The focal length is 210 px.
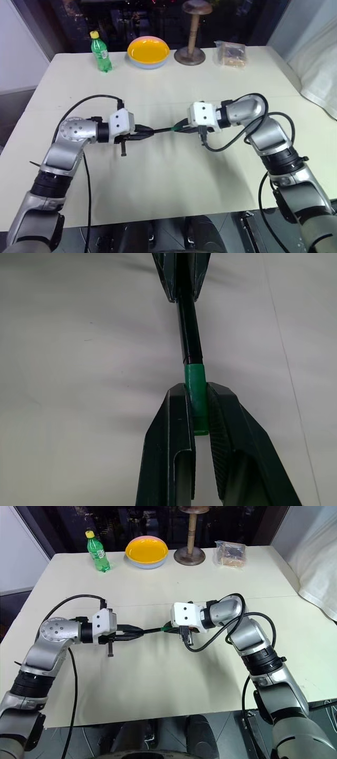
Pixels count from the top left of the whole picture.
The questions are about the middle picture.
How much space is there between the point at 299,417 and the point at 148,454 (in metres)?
0.26

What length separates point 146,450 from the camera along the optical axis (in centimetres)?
6.3

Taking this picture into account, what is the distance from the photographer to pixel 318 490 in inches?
8.84

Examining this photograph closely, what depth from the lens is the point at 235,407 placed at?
71 mm

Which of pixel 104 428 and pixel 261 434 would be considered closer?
pixel 261 434

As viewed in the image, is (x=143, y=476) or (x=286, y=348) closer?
(x=143, y=476)

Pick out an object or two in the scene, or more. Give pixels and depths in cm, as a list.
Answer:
- barrel (189, 332): 10.7 cm
- small green cap (195, 380): 9.6 cm

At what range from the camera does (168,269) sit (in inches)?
4.42

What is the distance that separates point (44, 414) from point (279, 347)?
0.993 feet

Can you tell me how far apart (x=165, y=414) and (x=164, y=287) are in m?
0.08

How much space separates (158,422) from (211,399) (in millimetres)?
26

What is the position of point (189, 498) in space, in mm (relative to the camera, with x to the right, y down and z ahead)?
(8, 38, 66)

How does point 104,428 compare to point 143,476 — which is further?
point 104,428

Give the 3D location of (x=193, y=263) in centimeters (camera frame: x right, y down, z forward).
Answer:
(1.5, -6.2, 11.1)

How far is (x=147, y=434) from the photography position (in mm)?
67

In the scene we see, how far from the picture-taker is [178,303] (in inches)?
4.47

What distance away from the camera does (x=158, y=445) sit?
64 millimetres

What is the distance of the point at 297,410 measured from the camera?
0.26 meters
